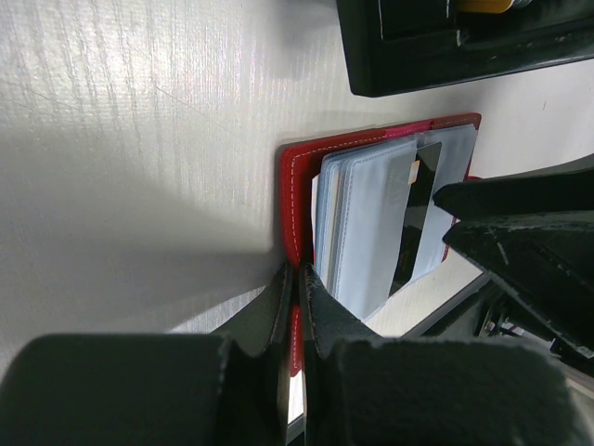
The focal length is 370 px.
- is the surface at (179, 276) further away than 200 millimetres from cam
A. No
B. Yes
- A. No
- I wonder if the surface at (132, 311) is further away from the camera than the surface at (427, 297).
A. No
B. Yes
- A. No
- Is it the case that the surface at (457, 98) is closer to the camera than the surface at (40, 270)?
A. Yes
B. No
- B. No
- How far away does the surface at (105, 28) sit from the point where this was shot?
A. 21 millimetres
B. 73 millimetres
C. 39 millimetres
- B. 73 millimetres
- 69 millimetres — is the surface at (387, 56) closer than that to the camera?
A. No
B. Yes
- A. No
